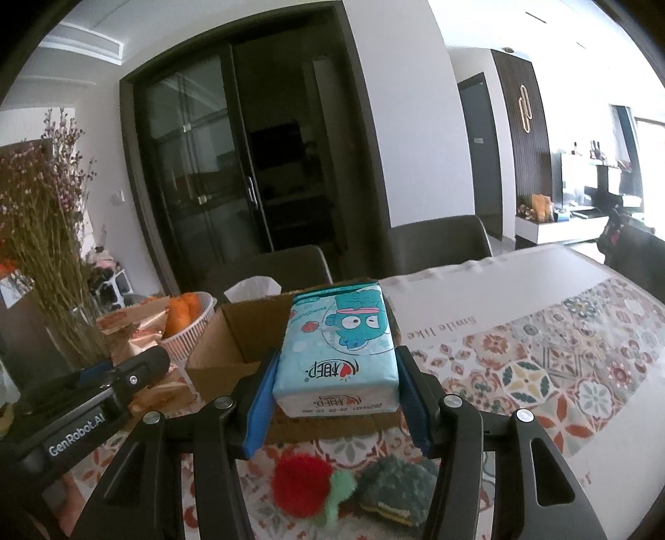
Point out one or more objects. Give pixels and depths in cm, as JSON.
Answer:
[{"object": "pale blue tissue pack", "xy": [338, 352], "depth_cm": 10.4}, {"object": "dark green knitted toy", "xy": [395, 489], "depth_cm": 19.1}, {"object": "red pompom toy", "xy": [301, 483], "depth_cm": 19.1}]

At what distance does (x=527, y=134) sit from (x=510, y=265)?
2.578 meters

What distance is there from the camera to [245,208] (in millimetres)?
1471

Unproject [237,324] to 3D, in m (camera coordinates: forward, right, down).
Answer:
(0.376, -0.155, 0.060)

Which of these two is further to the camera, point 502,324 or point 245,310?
point 502,324

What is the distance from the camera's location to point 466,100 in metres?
2.269

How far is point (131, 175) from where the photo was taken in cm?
116.2

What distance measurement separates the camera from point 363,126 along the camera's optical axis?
48.88 inches

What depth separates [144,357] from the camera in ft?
0.382

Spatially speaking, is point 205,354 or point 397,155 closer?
point 205,354

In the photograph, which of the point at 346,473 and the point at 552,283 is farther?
the point at 552,283

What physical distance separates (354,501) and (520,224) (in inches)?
114.93

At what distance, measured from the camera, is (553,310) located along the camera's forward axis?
40.2 centimetres

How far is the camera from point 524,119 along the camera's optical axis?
1.731 m

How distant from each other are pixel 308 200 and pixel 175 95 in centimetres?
123.5

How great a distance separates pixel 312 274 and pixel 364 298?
570 millimetres

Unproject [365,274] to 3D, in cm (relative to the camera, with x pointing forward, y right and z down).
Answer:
(185.8, 21.1, -8.5)

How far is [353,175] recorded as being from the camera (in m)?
1.551
